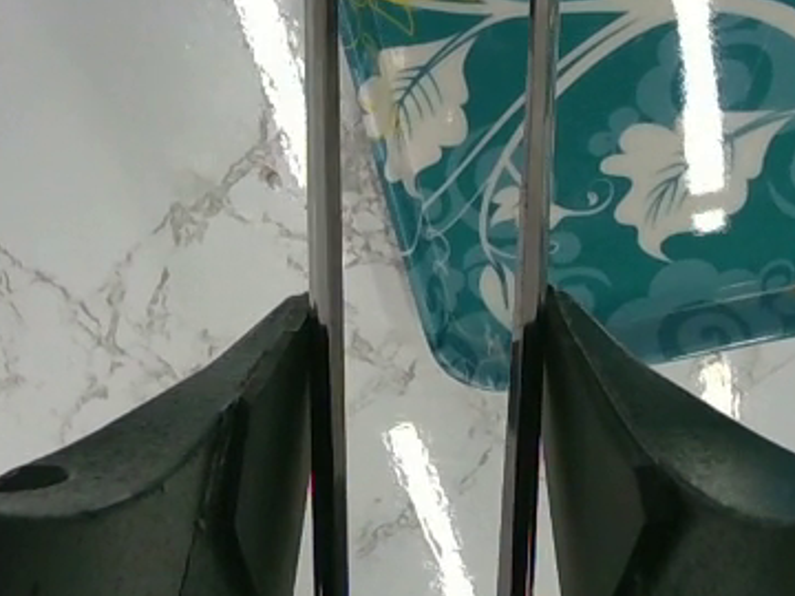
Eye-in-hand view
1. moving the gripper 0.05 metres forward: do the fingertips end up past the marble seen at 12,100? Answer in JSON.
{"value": false}
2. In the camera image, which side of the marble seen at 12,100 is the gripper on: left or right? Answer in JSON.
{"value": "right"}
